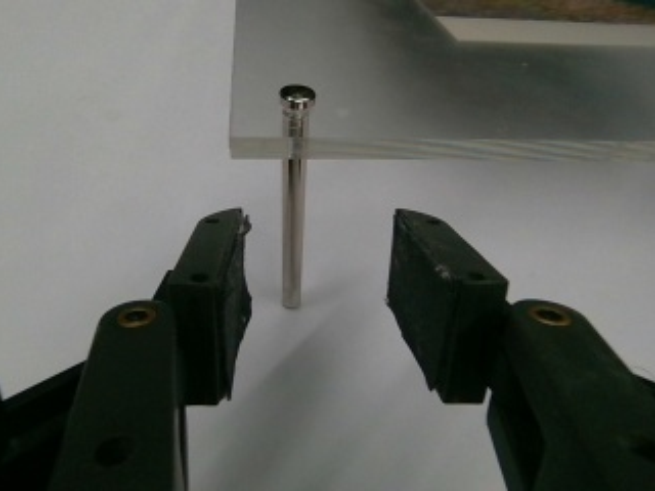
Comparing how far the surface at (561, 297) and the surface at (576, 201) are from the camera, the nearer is the surface at (561, 297).
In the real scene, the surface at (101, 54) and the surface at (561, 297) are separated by 9.1 inches, point to point.
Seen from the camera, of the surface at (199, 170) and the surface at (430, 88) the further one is the surface at (199, 170).
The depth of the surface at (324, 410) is 4.9 inches.
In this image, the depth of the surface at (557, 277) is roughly 6.5 inches.
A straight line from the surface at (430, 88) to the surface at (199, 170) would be 3.9 inches long.
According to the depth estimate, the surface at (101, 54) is 8.3 inches from the camera.
